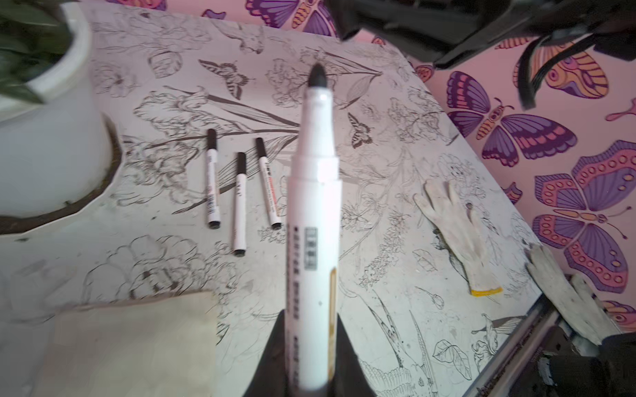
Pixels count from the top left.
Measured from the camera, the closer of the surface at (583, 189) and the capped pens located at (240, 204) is the capped pens located at (240, 204).
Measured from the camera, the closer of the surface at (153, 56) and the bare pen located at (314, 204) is the bare pen located at (314, 204).
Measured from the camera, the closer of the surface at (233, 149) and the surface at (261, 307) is the surface at (261, 307).
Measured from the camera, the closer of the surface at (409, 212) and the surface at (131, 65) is the surface at (131, 65).
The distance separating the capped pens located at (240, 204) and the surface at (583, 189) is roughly 71.8 centimetres.
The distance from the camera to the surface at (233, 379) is 22.7 centimetres.
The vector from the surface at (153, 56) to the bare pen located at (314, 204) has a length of 44.7 centimetres.
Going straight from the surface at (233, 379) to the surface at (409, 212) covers 35.3 centimetres.
